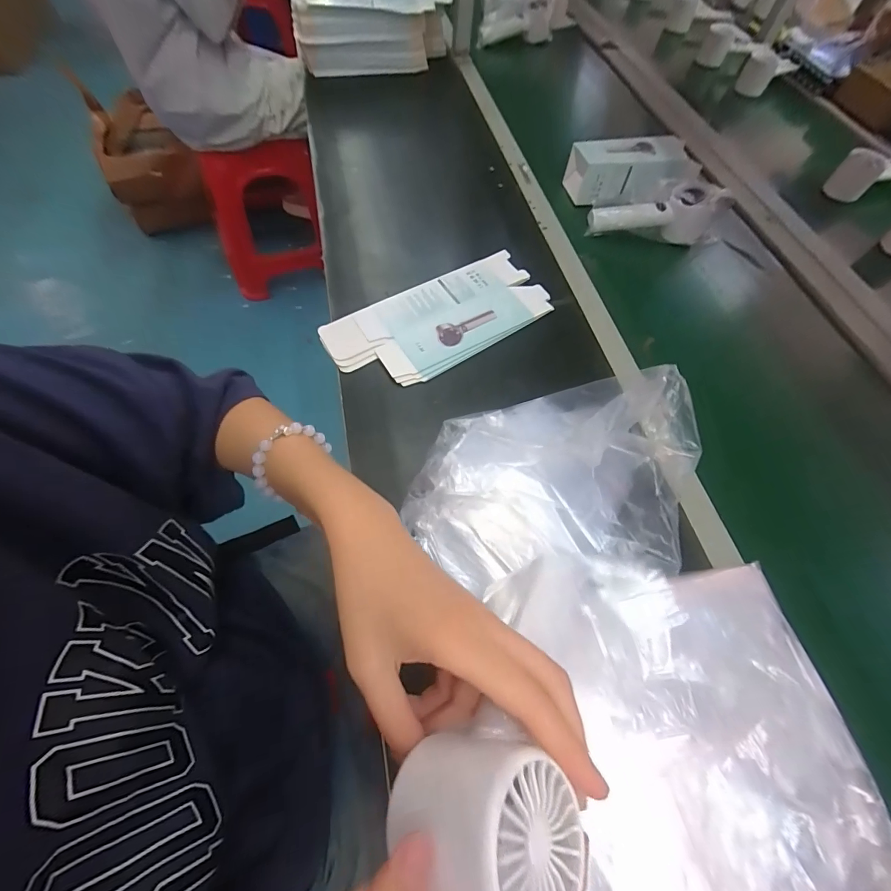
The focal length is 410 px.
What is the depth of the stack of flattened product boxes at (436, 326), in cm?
49.1
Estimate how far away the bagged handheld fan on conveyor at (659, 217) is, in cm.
56.9
